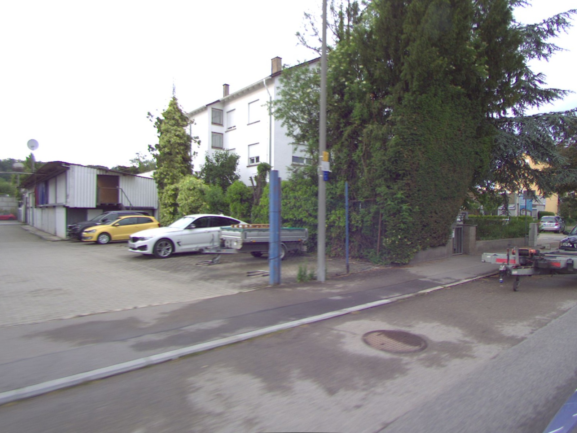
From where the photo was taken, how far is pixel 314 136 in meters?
12.4

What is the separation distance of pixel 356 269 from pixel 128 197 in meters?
20.6

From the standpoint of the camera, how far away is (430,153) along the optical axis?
9.93 meters

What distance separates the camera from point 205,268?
10.1 metres

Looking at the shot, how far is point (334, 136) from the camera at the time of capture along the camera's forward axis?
11.9 m

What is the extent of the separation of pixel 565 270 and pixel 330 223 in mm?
6676

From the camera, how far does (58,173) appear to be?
89.3ft

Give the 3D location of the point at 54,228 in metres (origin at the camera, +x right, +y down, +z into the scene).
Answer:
(-17.46, 0.88, 27.39)

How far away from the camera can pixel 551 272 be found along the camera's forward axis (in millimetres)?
7528

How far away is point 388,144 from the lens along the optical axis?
994cm

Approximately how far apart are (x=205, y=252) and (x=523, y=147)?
1158 cm

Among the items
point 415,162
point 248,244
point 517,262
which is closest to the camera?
point 517,262

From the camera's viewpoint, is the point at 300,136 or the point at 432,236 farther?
the point at 300,136

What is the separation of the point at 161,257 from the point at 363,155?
760 cm

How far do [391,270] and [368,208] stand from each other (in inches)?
101

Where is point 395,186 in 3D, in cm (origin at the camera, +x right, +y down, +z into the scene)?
(300, -80, 989)

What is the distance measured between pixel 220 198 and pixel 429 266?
12.0 m

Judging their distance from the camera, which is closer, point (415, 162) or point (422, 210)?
point (415, 162)

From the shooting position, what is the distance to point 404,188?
32.1 ft

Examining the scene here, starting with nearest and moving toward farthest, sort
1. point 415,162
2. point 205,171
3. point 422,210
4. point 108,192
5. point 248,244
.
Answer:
point 415,162 < point 422,210 < point 248,244 < point 205,171 < point 108,192

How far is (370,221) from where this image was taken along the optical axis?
36.8 feet

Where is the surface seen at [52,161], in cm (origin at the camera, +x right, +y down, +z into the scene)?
(-1443, -325, 2244)

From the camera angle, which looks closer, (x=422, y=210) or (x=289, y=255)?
(x=422, y=210)
